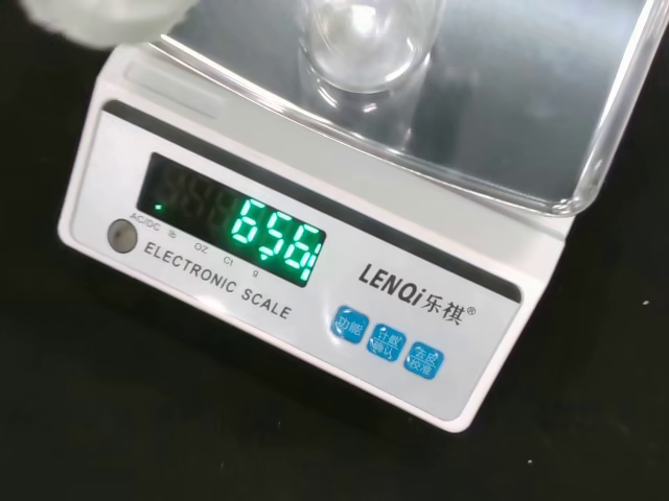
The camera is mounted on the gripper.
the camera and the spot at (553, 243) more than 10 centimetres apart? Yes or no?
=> yes
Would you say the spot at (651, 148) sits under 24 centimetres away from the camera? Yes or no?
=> no
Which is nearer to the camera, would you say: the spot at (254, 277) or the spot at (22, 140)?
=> the spot at (254, 277)
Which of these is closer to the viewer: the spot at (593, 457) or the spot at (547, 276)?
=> the spot at (547, 276)
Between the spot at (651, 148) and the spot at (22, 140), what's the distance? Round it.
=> 30 centimetres
